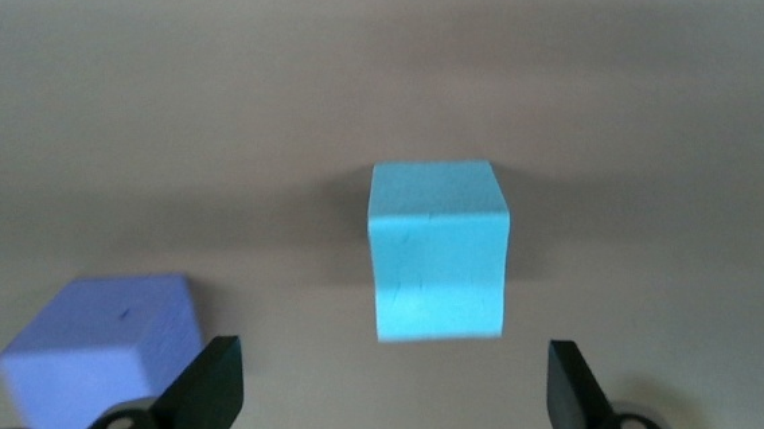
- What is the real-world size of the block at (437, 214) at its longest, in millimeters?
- 84 mm.
